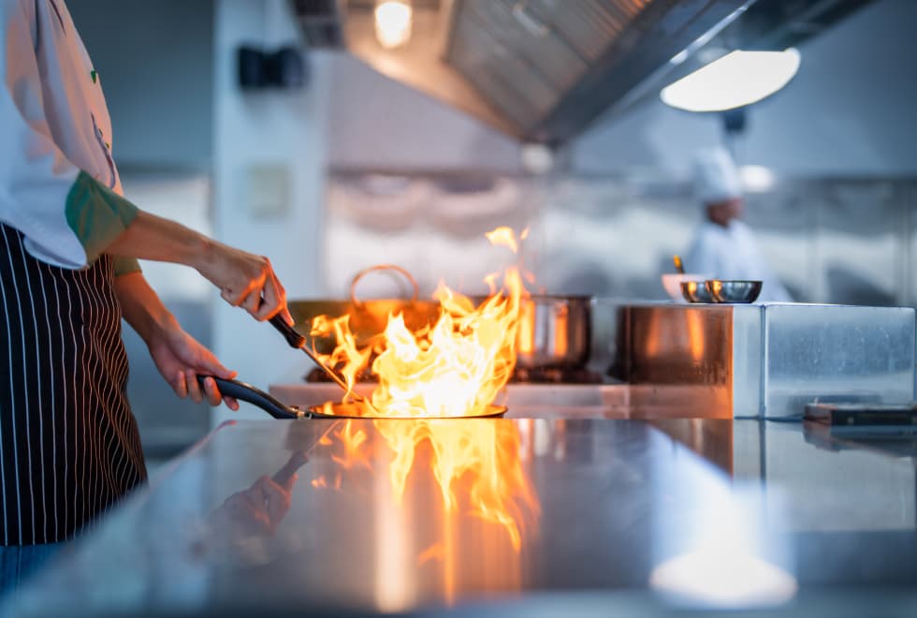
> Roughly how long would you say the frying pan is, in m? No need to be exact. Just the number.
0.5
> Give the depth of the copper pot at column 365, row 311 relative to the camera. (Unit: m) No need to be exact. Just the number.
2.7
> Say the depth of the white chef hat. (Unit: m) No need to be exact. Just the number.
4.7
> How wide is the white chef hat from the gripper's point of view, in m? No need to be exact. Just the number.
0.2
